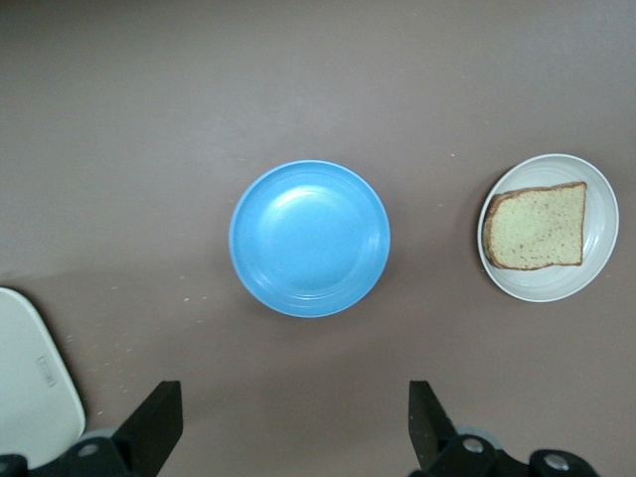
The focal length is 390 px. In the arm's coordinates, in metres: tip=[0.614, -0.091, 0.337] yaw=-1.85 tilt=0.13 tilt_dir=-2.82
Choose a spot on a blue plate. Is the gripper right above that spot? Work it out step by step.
Blue plate: pixel (310, 234)
Spot straight below the gripper: (293, 240)
Error right in the image: about 0.022 m
Error up in the image: about 0.006 m
Image right, in the arm's axes = (cos(yaw), sin(yaw)) = (cos(-1.85), sin(-1.85)) = (-0.276, -0.961)
Image up, in the arm's axes = (-sin(yaw), cos(yaw)) = (0.961, -0.276)
Move = error right * image right + error up * image up = 0.022 * (-0.276, -0.961) + 0.006 * (0.961, -0.276) = (0.000, -0.023) m
New position = tip + move = (0.614, -0.091) + (0.000, -0.023) = (0.614, -0.114) m
Length of the move = sqrt(0.000^2 + (-0.023)^2) = 0.023 m
Lined up (within 0.02 m)? 0.023 >= 0.02, so no
